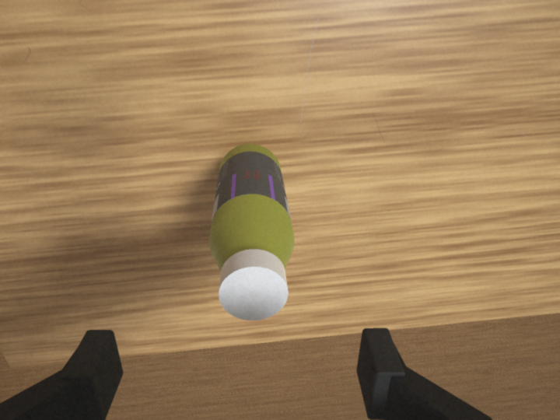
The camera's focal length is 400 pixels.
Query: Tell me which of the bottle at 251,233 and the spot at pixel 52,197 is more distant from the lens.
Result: the spot at pixel 52,197
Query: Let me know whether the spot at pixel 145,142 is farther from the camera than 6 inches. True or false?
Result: true
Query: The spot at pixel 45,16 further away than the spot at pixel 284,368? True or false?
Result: false
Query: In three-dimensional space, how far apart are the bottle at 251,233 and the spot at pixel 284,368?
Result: around 65.9 inches
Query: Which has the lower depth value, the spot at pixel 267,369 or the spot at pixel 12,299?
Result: the spot at pixel 12,299
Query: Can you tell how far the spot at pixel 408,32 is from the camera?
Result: around 9.9 inches
